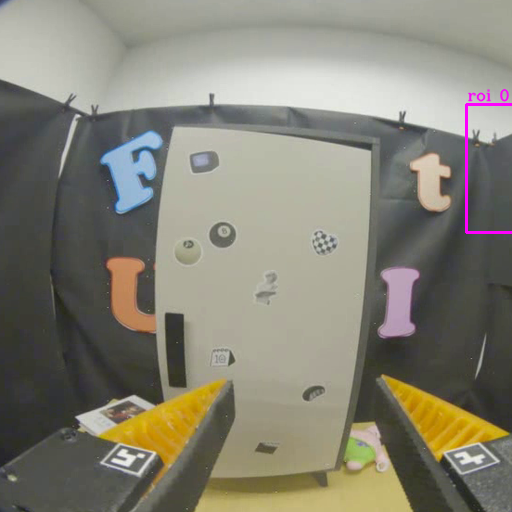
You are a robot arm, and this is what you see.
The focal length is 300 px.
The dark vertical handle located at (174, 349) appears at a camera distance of 483 mm.
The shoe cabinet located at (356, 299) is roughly 374 mm across.
